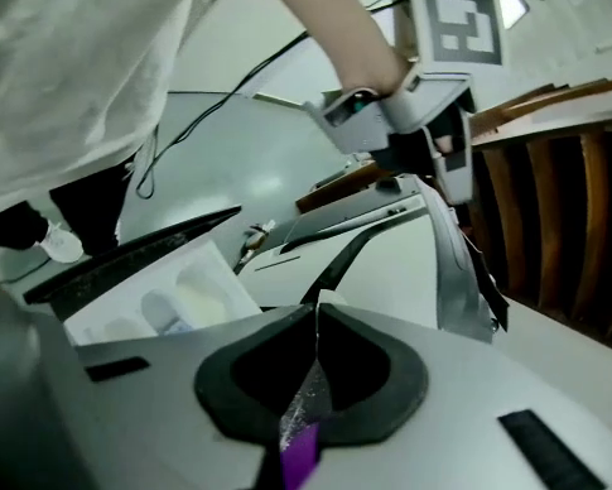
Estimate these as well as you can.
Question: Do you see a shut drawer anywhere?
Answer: No

Question: Is the separation between the spot at pixel column 367, row 186 and the camera under 0.61 meters?
Answer: No

